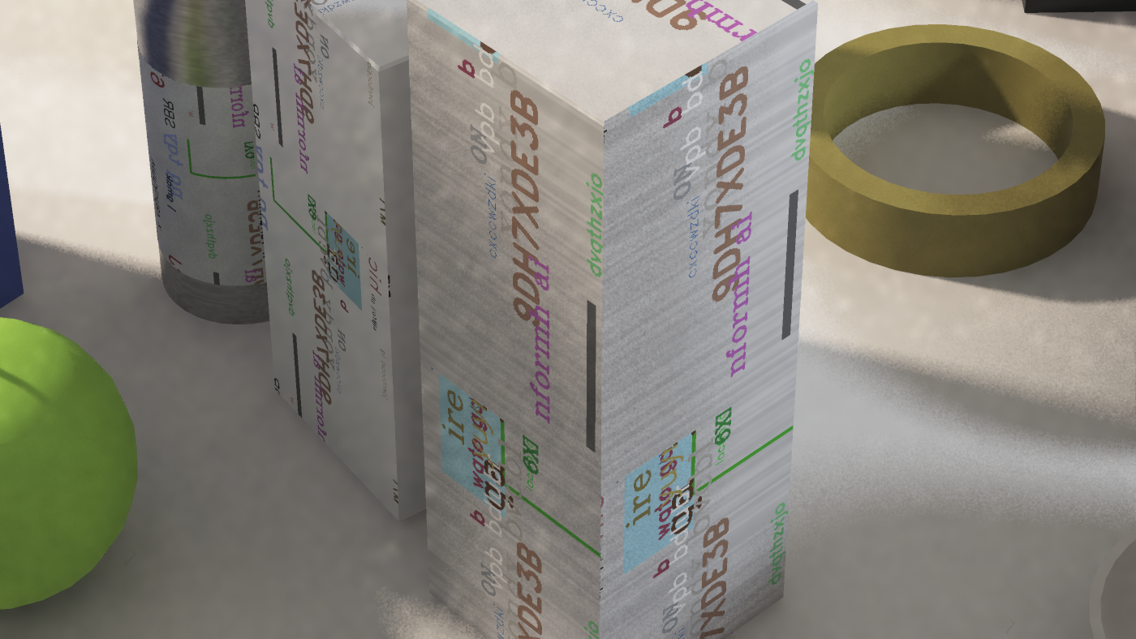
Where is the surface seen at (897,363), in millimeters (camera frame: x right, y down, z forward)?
(96, 13, 991)

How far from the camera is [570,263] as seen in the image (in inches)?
31.11

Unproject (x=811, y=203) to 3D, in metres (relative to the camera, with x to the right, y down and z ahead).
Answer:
(0.074, -0.035, 1.033)

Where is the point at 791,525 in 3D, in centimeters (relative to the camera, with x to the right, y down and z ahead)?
(6.2, 5.7, 94.0)

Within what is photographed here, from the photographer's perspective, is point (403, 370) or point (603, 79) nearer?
point (603, 79)

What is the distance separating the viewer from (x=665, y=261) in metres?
0.798

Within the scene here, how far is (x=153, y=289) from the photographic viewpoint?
3.332 ft

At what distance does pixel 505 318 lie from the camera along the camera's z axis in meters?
0.823

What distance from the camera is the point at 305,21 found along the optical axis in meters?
0.864

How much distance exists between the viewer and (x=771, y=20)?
0.783 meters

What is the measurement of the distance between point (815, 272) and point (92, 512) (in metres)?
0.249

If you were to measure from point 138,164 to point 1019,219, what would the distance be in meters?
0.273

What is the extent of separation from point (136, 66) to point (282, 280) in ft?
0.595

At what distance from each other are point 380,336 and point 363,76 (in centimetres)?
8.5

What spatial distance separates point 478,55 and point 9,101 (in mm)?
345

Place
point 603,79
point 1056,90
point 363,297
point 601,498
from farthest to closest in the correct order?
point 1056,90 → point 363,297 → point 601,498 → point 603,79

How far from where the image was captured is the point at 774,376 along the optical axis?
858 mm

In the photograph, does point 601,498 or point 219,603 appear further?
point 219,603

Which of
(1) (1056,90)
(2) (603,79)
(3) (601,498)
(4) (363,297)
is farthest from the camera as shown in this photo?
(1) (1056,90)

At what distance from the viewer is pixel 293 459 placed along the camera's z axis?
37.80 inches

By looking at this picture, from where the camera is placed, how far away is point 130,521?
94.1 centimetres

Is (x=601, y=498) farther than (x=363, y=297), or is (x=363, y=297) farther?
(x=363, y=297)

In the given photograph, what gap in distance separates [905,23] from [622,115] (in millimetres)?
377
